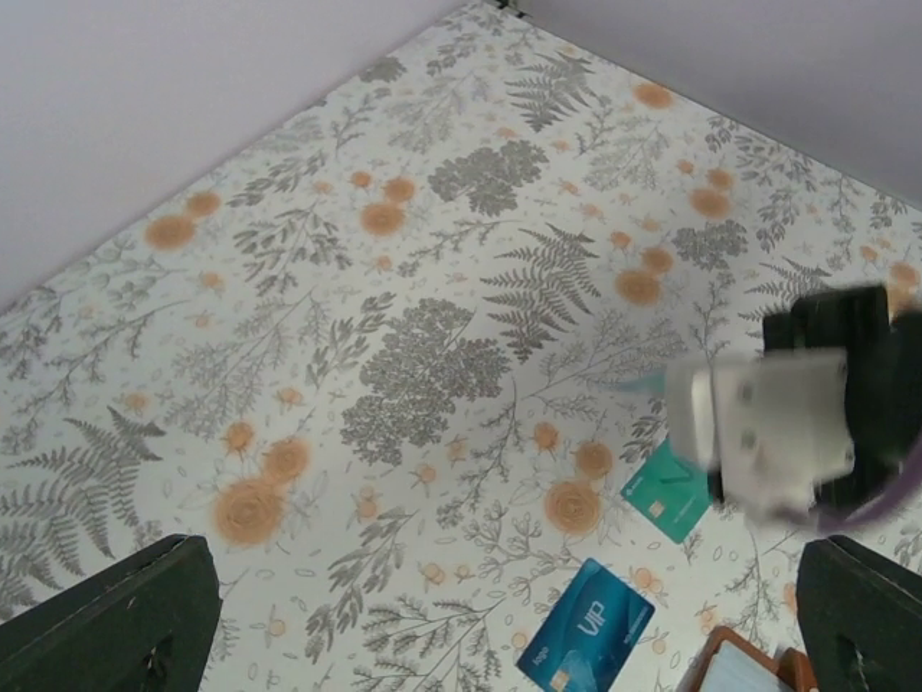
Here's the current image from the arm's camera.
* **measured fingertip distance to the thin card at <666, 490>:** 0.385 meters.
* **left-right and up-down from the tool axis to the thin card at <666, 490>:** 0.117 meters right; 0.216 meters down.
